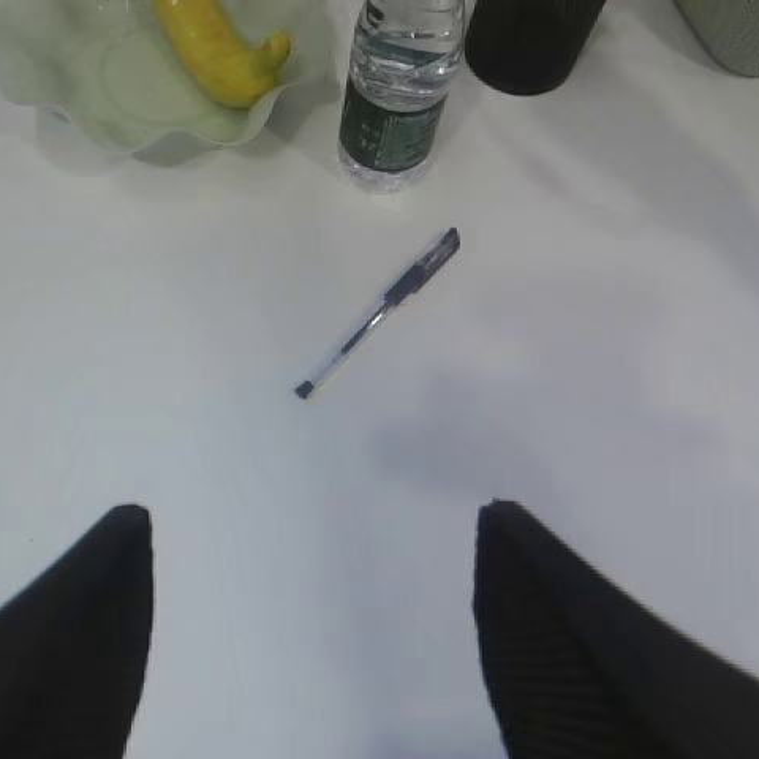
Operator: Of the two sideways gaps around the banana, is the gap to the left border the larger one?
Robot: No.
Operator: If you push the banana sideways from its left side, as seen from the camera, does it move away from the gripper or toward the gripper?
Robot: Toward the gripper.
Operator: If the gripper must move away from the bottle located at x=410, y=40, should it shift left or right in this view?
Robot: Left.
